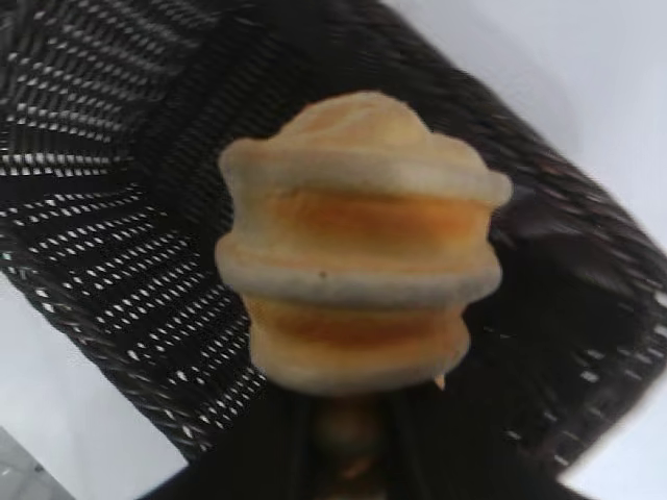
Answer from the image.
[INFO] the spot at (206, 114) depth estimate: 27 cm.
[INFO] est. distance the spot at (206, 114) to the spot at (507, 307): 18 cm.
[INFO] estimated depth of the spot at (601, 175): 25 cm.
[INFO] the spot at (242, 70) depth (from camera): 27 cm.
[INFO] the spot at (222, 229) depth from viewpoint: 27 cm.
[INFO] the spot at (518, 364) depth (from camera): 25 cm.
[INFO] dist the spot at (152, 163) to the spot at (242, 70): 7 cm.
